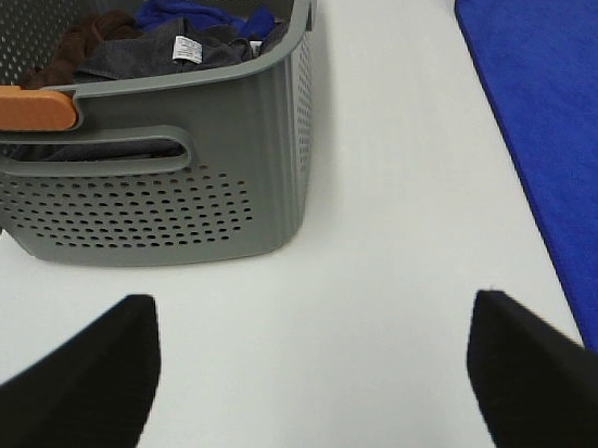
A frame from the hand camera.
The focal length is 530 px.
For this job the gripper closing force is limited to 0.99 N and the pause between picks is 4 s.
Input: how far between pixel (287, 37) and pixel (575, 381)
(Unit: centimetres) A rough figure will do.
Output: 24 cm.
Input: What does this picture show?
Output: A grey plastic basket holding dark, brown and blue cloth sits on a white surface, with blue fabric along the right side and black gripper tips at the bottom.
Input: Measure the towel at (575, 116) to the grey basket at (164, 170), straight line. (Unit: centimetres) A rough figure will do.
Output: 40 cm.
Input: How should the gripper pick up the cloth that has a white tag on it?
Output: Pinch a loose fold and lift gently.
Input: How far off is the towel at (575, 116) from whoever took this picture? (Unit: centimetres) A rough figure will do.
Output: 51 cm.
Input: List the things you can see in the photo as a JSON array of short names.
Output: ["grey plastic basket", "dark grey cloth", "brown cloth", "blue cloth in the basket", "blue fabric at the right", "white surface", "orange part at the left edge", "black gripper tips"]
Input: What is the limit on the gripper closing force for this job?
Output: 0.99 N
